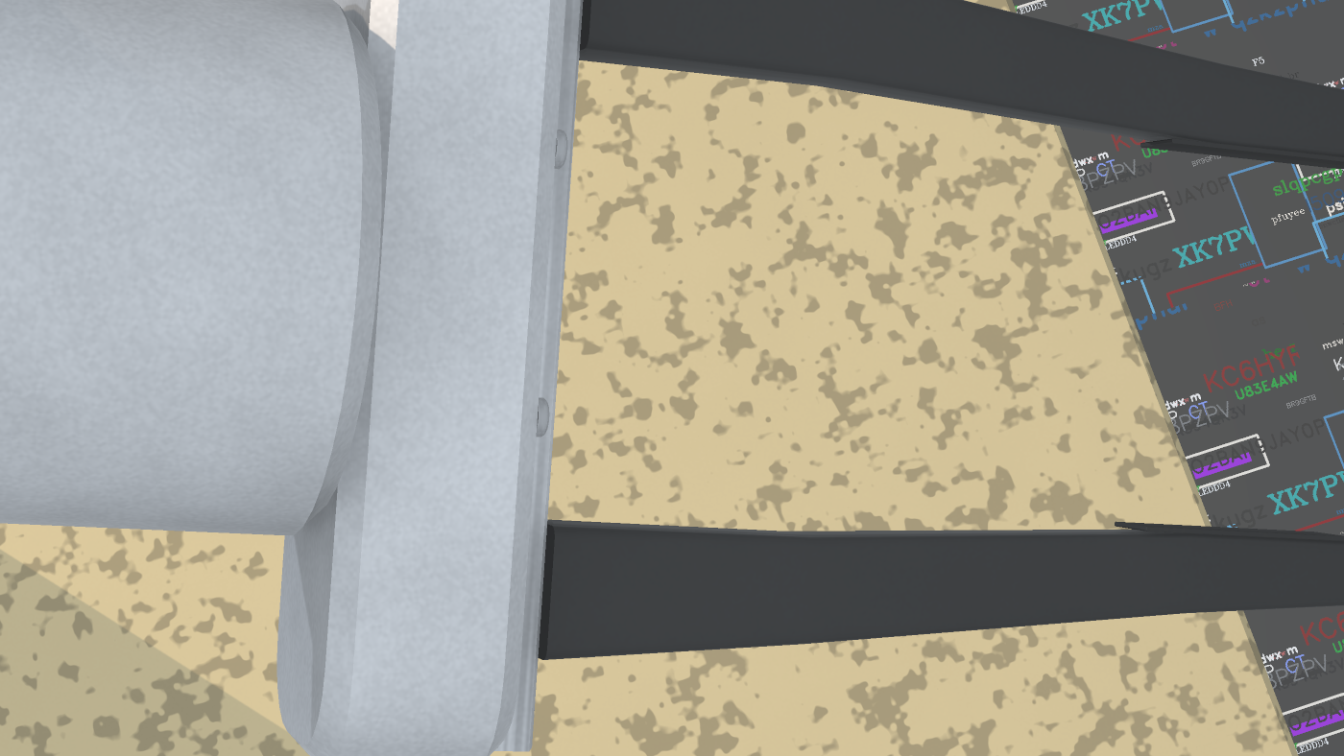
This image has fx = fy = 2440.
What's the depth of the surface at column 892, row 67 in this frame (centimetres)?
~33cm
How far does the surface at column 500, row 299 lie from the point of view of this shot (centimetres)?
~30cm
Estimate the true distance between the surface at column 892, row 67 and the surface at column 826, row 750. Report lengths in centimetres.
~27cm
How far back from the lens is the surface at column 382, row 200 (centimetres)?
~30cm
What's the as-the-crow-flies distance from the surface at column 234, row 421 to the surface at column 382, row 200 (centimetres)?
~3cm
How far do you reckon the surface at column 292, row 708 is from the surface at column 487, row 85 (centimetres)?
~8cm
